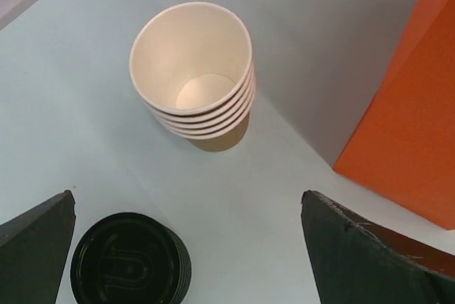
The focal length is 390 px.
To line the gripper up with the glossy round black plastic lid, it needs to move 4.7 cm left.
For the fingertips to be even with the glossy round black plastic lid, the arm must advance 5.5 cm.
